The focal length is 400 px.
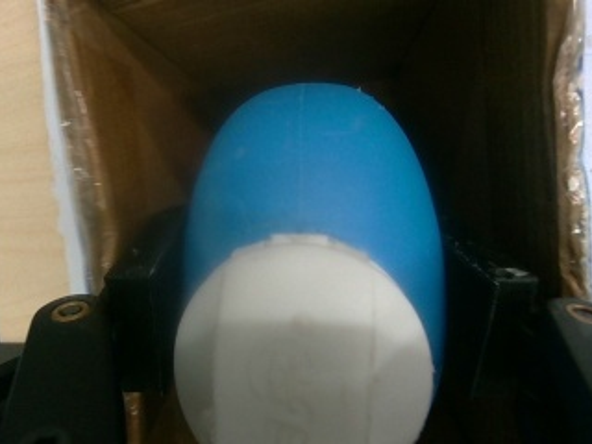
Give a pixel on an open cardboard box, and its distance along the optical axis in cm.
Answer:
(117, 139), 9.7 cm

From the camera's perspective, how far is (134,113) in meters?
0.107

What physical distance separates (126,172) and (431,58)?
0.108 meters

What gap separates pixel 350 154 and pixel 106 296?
50mm

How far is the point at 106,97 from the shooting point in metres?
0.094

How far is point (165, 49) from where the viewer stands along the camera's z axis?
0.125m

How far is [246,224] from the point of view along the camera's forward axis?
0.064 m

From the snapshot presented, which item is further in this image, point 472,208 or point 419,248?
point 472,208

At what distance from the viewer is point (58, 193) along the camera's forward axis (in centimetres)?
26.9

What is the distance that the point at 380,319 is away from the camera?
2.26 inches

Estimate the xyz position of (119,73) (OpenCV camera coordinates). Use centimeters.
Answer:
(-4.6, -3.9, 10.1)

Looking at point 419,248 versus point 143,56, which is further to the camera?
point 143,56

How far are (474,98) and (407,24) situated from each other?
4.9cm

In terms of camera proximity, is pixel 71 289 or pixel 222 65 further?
pixel 71 289

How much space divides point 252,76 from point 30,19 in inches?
8.40

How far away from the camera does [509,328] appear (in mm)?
73

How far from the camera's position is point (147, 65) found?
0.117 meters

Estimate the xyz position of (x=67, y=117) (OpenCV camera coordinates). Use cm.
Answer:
(-5.0, -2.3, 8.4)
